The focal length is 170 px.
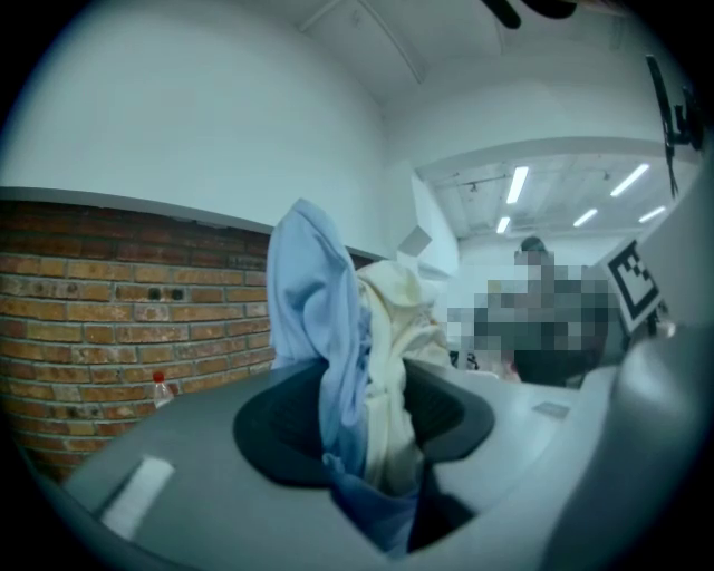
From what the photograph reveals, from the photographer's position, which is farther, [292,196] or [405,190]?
[405,190]

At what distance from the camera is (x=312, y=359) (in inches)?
3.13

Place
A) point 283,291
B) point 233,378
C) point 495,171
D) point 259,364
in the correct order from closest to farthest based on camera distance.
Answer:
point 283,291 < point 233,378 < point 259,364 < point 495,171

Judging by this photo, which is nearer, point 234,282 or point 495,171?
point 234,282

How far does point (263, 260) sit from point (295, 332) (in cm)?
62.3

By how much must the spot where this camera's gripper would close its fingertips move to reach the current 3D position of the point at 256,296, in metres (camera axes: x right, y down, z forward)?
(-0.391, 0.015, 0.458)

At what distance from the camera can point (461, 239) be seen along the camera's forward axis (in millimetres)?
5130

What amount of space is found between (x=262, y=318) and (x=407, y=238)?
0.95 meters

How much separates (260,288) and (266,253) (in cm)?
13.7

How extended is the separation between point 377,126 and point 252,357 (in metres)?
1.86

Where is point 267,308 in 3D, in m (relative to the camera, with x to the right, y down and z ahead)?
(-0.355, 0.119, 0.599)

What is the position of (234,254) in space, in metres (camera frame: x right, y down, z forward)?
(-0.437, -0.081, 0.512)

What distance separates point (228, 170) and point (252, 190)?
99 mm

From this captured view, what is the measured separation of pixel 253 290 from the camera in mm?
563

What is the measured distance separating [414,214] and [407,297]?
42.44 inches

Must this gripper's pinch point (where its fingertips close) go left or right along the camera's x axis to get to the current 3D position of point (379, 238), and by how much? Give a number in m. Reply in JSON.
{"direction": "right", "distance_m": 0.125}

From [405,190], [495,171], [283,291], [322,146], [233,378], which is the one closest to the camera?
[283,291]

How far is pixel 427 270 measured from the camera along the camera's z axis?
7.694ft

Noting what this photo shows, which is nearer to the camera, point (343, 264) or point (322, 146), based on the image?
point (343, 264)

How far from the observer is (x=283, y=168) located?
52.8 centimetres

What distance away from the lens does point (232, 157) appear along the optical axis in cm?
37.9

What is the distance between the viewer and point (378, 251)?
3.368ft

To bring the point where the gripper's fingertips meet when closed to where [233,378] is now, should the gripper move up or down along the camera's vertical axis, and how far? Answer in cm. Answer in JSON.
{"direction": "down", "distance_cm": 30.4}

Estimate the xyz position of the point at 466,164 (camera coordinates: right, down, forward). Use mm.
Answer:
(825, -868, 1014)

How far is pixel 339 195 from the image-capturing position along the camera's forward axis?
770 millimetres

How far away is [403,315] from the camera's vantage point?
0.09 metres

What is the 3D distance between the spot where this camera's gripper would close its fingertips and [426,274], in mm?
2546
